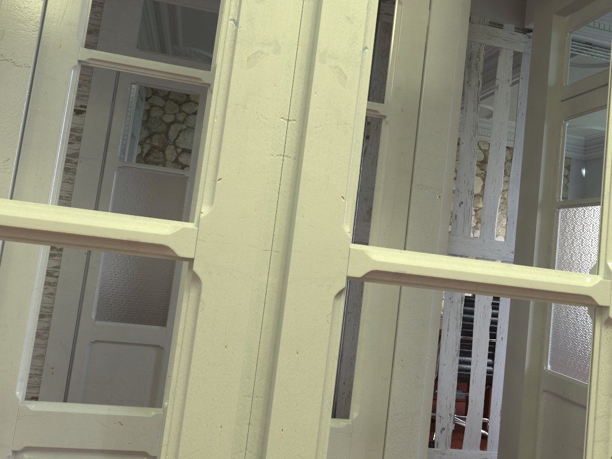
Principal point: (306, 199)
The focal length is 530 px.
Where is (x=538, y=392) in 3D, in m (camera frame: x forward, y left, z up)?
(2.77, -1.22, -1.01)

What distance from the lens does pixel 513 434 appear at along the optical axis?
9.15ft

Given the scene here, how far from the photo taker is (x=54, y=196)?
1.33 metres

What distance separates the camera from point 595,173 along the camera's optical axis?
8.56 ft

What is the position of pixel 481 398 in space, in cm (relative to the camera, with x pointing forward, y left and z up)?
(317, -105, -119)

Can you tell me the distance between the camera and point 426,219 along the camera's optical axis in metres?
1.52

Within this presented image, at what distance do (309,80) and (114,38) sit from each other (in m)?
2.57

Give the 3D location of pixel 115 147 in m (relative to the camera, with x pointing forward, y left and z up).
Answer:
(2.81, 1.01, 0.28)

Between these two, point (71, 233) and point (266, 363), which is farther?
point (266, 363)

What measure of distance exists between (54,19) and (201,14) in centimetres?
172

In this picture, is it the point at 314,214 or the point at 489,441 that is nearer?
the point at 314,214

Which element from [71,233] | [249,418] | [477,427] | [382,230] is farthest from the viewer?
[477,427]

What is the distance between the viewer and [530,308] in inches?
110

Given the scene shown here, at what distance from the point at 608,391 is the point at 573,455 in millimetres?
2272

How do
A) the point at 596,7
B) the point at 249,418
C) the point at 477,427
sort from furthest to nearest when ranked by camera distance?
the point at 477,427
the point at 596,7
the point at 249,418

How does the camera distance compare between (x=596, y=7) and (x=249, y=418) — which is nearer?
(x=249, y=418)

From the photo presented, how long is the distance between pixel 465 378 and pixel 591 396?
3229 mm

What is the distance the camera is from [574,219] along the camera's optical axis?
271 cm

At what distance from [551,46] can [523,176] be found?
2.40 ft

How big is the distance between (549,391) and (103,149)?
263cm

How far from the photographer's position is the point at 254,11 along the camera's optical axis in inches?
22.9

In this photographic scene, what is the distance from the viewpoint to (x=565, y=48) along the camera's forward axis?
9.68ft

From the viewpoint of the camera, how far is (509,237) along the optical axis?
3285 mm
